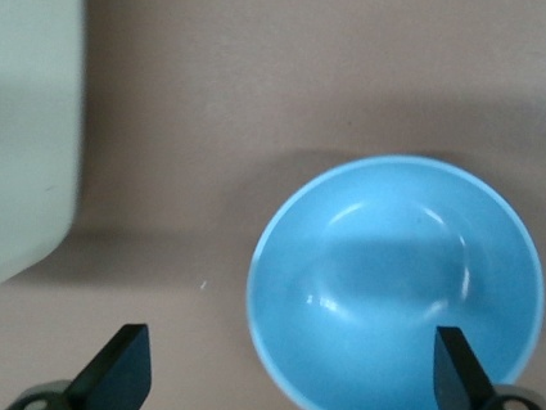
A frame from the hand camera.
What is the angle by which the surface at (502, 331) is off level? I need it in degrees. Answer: 64
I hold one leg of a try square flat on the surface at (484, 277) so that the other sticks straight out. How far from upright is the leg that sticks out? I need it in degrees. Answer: 51
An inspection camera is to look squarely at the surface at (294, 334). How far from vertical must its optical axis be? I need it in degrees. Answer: 57
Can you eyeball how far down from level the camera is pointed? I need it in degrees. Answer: 76
